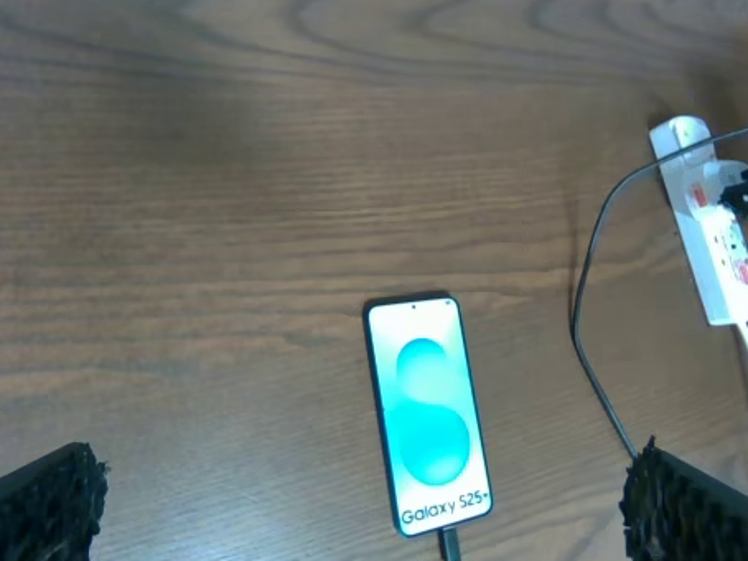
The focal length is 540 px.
Only counting the approach direction, the phone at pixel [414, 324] is forward of the fingertip plane by 26.2 centimeters.
Relative to the end effector, the phone falls on the right.
